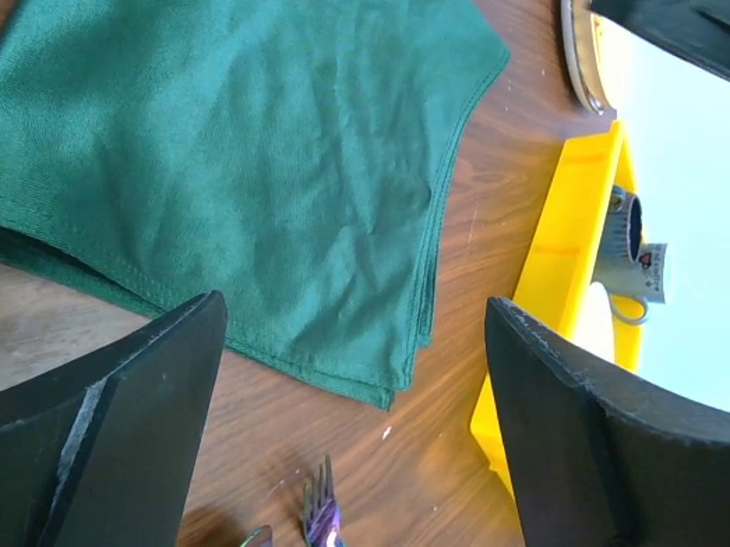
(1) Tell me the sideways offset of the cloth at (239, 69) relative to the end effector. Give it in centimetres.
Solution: 5.0 centimetres left.
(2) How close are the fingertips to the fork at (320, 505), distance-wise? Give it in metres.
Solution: 0.164 metres.
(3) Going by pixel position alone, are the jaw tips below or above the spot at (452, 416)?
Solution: Above.
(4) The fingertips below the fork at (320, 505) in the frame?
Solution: No.
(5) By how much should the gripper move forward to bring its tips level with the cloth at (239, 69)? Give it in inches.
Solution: 4.5 inches.
